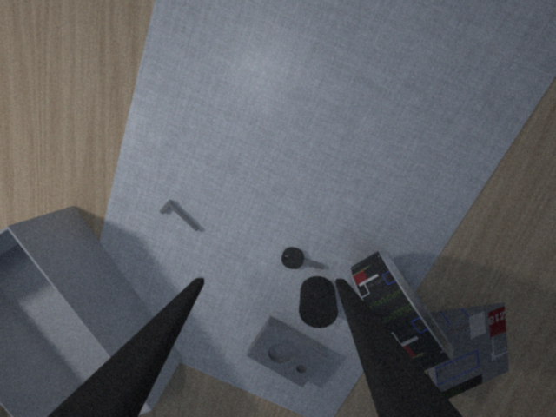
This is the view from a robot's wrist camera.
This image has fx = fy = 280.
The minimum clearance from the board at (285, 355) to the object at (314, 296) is 33 mm.
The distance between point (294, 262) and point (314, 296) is 37 mm.
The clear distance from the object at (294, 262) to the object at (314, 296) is 8 mm.
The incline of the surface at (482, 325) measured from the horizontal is 20 deg.
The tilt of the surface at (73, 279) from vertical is 0 deg.
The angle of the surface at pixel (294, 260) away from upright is 90 deg.
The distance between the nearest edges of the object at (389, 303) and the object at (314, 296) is 23 mm.
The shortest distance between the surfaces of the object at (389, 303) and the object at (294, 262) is 27 mm.
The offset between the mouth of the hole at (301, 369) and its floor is 4 mm.
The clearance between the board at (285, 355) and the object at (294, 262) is 58 mm.
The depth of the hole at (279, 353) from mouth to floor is 4 mm.
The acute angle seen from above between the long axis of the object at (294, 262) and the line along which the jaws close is 17 deg.
